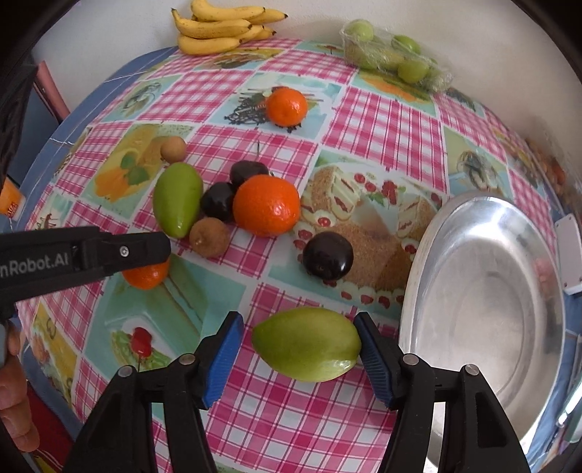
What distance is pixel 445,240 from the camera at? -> 0.134 metres.
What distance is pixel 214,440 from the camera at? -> 0.101 metres.
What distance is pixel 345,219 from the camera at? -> 0.154 metres.
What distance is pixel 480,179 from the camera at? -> 0.174 metres.
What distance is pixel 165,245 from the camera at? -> 0.117 metres.
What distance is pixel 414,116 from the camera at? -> 0.197 metres.
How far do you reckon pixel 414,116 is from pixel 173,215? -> 0.267 metres.
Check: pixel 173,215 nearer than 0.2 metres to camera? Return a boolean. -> True
